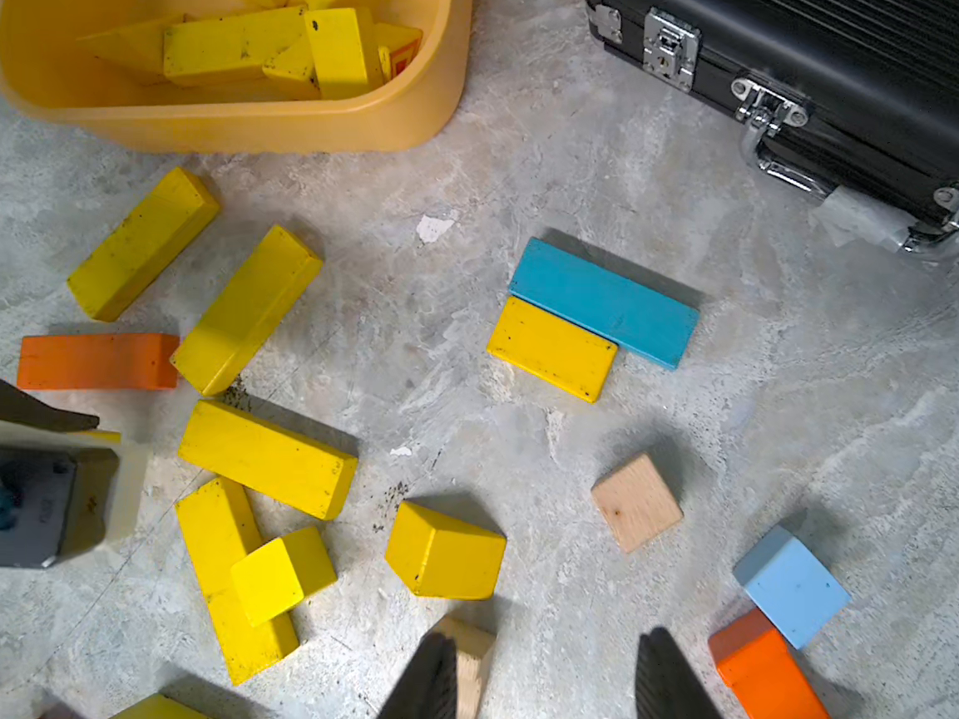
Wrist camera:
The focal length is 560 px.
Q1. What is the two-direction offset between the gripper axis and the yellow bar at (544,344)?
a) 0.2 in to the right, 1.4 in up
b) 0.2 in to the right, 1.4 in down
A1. b)

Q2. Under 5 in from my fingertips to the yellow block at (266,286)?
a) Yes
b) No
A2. b)

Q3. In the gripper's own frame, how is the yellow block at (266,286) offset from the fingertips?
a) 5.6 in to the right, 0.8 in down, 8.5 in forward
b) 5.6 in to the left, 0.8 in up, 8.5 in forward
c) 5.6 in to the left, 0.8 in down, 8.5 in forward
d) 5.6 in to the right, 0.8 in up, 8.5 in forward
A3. c)

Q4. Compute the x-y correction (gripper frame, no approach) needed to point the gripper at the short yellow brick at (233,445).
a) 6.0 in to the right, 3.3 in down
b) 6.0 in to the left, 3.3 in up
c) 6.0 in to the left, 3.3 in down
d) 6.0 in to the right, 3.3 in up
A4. c)

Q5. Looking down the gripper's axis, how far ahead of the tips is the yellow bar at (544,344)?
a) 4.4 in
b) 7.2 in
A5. b)

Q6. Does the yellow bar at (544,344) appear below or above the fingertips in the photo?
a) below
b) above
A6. b)

